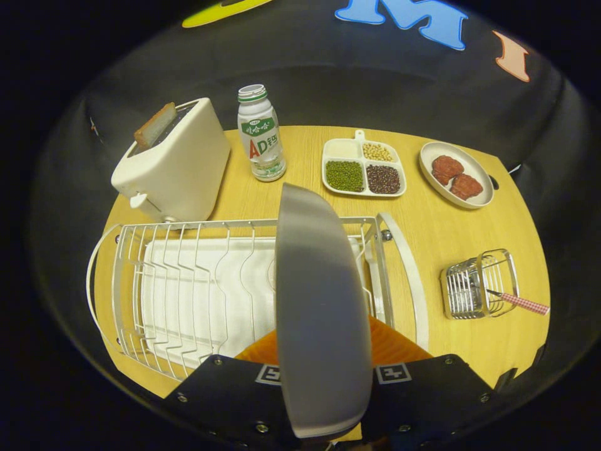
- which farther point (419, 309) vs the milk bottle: the milk bottle
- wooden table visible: yes
